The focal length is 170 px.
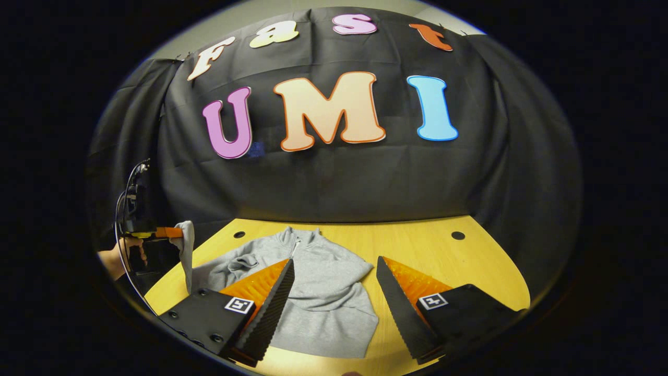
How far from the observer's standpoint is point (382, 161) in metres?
0.566

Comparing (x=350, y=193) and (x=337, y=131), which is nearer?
(x=337, y=131)

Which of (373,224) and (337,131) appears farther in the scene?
(373,224)

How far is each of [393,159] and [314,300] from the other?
21.29 inches

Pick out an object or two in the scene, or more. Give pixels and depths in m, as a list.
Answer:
- grey zip-neck sweatshirt [318,282]: 0.332 m

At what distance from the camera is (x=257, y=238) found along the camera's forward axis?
21.11 inches

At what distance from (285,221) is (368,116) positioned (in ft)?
1.957

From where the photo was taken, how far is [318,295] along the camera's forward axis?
0.293m

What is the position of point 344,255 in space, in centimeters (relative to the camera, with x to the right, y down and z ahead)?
(2.8, 20.4, 44.8)

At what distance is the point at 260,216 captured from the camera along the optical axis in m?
0.720

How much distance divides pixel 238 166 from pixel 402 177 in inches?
26.34

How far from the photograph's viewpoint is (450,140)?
0.499 m

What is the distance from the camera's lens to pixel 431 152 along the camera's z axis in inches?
20.78

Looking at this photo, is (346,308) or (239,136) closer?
(346,308)

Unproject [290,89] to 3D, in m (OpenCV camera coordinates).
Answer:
(-0.165, -0.440, 0.498)

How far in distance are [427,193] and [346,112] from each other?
17.95 inches

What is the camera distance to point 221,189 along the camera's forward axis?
68.3cm

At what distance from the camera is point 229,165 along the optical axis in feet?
2.060
